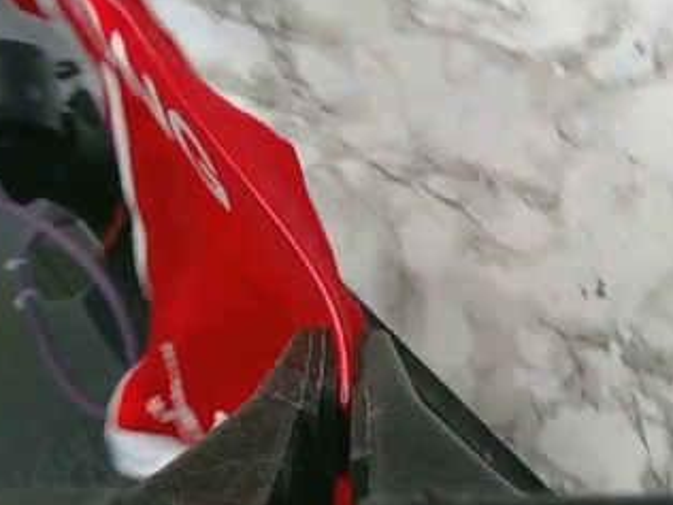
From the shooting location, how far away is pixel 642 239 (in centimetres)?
42.1

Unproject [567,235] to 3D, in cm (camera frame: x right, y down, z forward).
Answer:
(12.5, -0.9, 44.3)

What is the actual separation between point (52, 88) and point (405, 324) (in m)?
0.274

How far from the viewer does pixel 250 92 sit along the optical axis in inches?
23.51

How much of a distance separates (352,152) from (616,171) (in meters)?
0.171

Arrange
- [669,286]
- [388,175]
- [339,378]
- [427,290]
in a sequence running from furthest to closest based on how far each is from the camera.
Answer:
[388,175]
[427,290]
[669,286]
[339,378]

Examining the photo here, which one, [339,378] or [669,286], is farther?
[669,286]

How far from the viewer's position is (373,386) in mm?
109

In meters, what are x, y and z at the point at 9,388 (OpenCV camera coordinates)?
(-0.242, 0.101, 0.635)

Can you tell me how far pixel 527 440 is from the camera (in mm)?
425

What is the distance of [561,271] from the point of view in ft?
1.440

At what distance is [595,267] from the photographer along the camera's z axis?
1.412 feet

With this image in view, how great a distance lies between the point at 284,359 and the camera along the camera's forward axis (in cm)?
12.4

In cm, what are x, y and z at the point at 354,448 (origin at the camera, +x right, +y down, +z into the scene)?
(0.2, 2.1, 9.2)

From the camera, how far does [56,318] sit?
24.77 inches

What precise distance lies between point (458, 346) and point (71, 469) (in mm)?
292

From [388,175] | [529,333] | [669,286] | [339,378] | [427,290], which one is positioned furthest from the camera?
[388,175]

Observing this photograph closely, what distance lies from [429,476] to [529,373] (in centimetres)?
36.7

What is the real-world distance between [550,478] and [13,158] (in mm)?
376

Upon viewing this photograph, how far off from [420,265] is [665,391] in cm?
15.4

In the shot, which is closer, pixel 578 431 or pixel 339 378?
pixel 339 378

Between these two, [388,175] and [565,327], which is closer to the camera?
[565,327]

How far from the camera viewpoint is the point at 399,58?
0.535m
